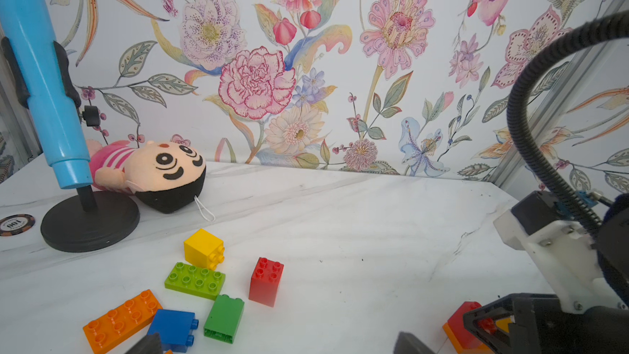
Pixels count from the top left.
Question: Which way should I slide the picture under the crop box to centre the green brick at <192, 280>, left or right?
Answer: Right.

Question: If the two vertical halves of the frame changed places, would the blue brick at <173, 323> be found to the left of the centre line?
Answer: No.

